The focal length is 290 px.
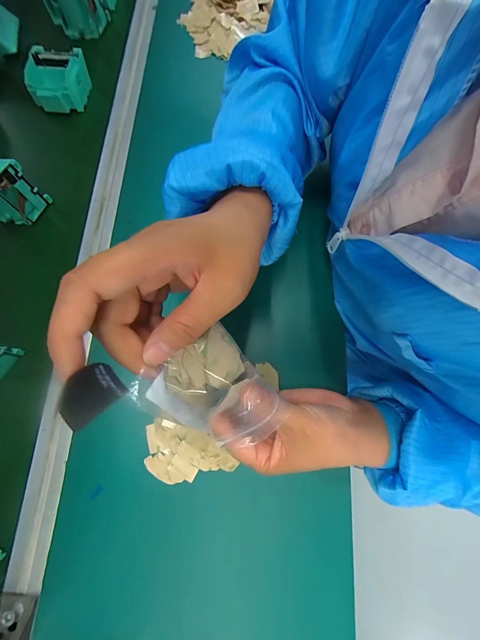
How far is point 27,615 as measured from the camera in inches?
10.36

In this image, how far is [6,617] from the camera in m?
0.261

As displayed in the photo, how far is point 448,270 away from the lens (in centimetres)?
15.1

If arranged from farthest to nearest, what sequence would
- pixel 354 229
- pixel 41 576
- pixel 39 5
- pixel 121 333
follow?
1. pixel 39 5
2. pixel 41 576
3. pixel 354 229
4. pixel 121 333

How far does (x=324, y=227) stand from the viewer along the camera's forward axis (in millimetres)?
384

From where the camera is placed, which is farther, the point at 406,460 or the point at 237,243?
the point at 406,460

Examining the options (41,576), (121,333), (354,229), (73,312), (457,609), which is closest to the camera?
(73,312)

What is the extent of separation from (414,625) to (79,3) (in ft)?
8.773

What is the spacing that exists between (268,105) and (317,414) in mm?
256

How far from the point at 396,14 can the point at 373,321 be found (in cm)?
20.8

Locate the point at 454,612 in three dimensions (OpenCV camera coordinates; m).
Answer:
(1.171, 1.600, 1.564)

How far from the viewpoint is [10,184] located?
1.102 ft

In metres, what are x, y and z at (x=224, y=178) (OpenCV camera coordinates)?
(-0.010, -0.092, 0.187)

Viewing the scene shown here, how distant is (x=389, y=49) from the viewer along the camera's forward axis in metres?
0.184

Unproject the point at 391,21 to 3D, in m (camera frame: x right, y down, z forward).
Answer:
(0.095, -0.188, 0.180)

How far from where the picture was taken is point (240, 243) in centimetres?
16.6

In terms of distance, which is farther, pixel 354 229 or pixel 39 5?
pixel 39 5

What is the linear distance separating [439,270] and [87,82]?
0.542 meters

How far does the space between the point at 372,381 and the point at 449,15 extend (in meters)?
0.332

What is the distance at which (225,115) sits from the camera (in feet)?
0.801

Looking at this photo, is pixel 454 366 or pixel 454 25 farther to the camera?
pixel 454 366

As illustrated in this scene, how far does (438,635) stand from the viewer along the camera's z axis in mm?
1514

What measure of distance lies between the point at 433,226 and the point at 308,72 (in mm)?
161
